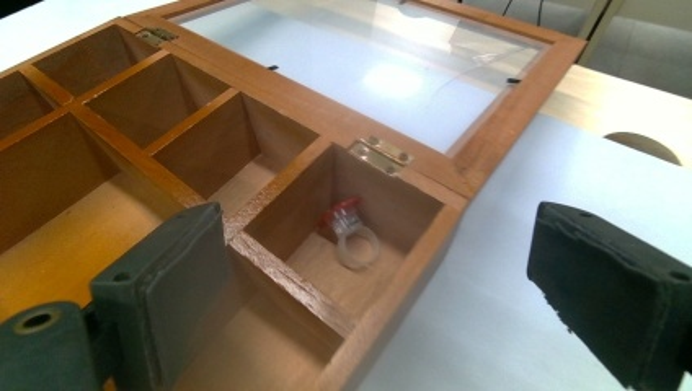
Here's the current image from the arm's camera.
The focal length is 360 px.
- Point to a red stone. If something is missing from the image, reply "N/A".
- (351,237)
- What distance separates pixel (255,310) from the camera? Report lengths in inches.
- 6.5 inches
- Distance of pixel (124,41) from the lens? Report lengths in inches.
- 9.5 inches
